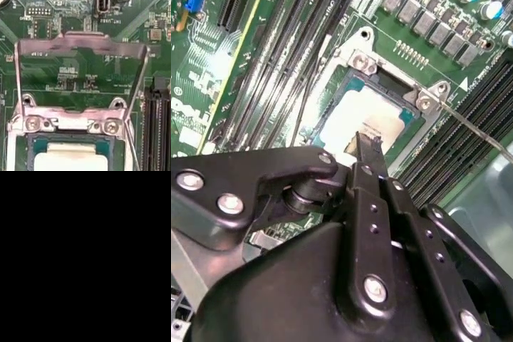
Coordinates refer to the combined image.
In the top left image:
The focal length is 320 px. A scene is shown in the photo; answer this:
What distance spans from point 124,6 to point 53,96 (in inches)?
2.78

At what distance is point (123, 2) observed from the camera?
19.2 cm

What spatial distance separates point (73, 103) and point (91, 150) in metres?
0.030

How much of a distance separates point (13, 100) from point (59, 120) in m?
0.031

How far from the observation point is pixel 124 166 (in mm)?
197

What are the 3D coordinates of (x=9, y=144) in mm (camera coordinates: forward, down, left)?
(189, 35, 45)

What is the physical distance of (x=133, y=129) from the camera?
0.646 feet

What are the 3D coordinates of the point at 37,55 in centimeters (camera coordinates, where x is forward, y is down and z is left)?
(19.1, -1.9, 2.9)

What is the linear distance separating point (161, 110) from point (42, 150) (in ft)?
0.245

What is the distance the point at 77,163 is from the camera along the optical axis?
18.7cm

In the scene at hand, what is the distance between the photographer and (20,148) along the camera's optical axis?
0.622 feet

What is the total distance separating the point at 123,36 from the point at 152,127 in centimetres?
5.7

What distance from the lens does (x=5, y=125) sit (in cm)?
18.9

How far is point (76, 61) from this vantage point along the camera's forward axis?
0.193 m

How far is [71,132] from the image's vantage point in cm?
19.0

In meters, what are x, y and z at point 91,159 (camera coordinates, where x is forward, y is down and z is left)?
(0.188, 0.042, -0.003)

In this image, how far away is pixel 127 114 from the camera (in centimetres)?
19.7
